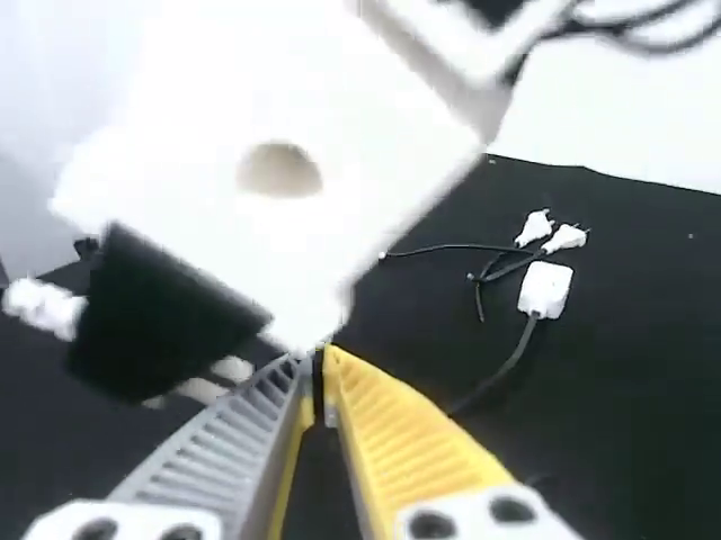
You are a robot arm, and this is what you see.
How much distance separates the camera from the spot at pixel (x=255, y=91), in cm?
6.2
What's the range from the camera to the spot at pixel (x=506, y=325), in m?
0.366
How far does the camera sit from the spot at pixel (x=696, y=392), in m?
0.304
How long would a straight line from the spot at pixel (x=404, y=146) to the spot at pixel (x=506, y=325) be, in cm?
32.6
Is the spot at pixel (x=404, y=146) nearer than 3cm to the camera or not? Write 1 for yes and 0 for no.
0
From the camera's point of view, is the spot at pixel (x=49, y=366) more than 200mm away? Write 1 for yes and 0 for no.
1
